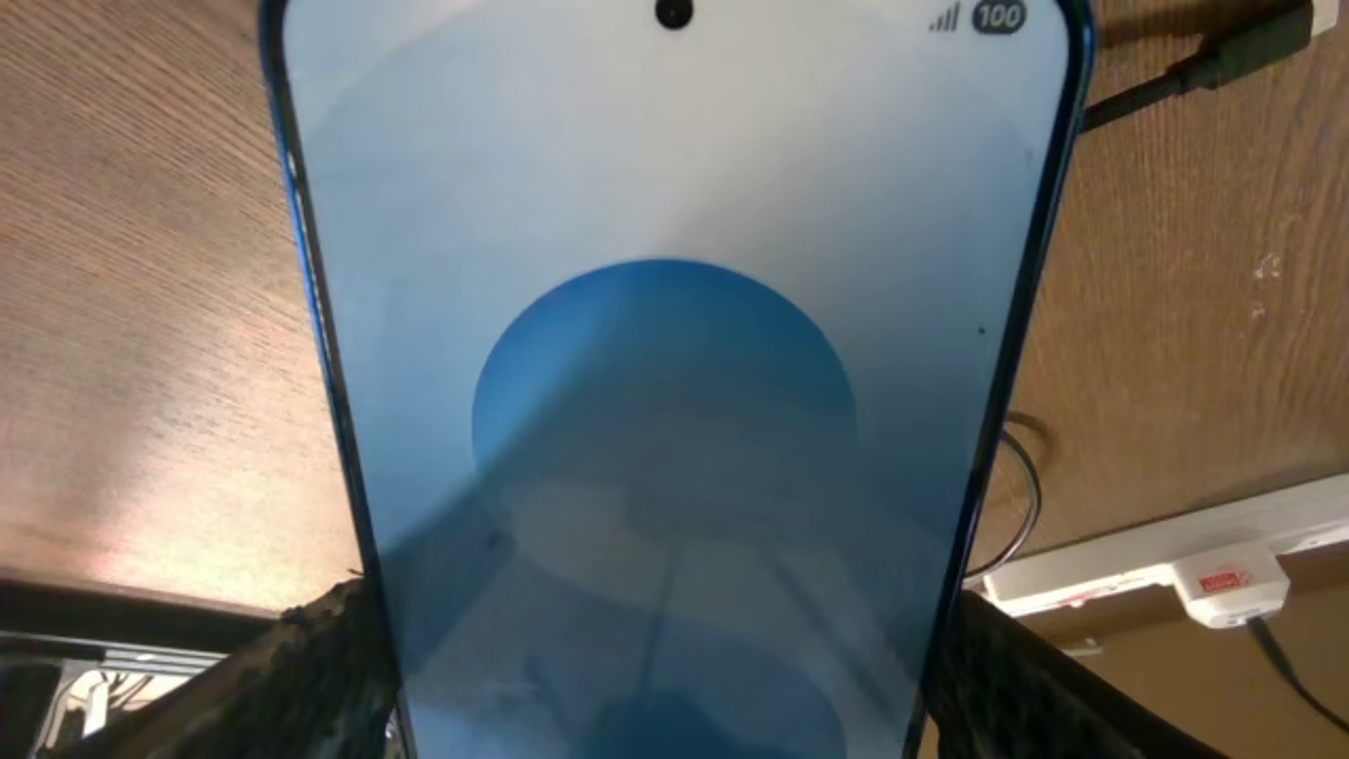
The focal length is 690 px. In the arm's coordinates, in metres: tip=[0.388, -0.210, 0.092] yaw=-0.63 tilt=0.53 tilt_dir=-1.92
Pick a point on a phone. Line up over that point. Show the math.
Phone: at (677, 380)
Spot straight below the gripper: (668, 623)
Gap right in the image ≈ 0.003 m
Gap up in the image ≈ 0.038 m
Image right, in the arm's axes = (cos(yaw), sin(yaw)) = (cos(-0.63), sin(-0.63)) = (0.808, -0.589)
Image up, in the arm's axes = (-sin(yaw), cos(yaw)) = (0.589, 0.808)
Move = gap right × image right + gap up × image up = 0.003 × (0.808, -0.589) + 0.038 × (0.589, 0.808) = (0.025, 0.029) m
Target = tip + move = (0.388, -0.210) + (0.025, 0.029) = (0.413, -0.181) m
Distance to move = √(0.025² + 0.029²) = 0.038 m
Already lined up (within 0.02 m)? 0.038 ≥ 0.02, so no
